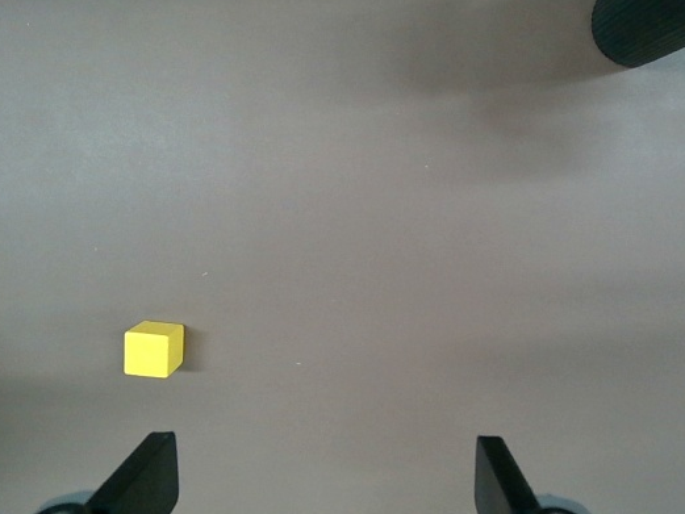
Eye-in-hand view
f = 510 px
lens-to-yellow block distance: 56 cm
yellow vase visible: no
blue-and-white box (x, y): not in the image
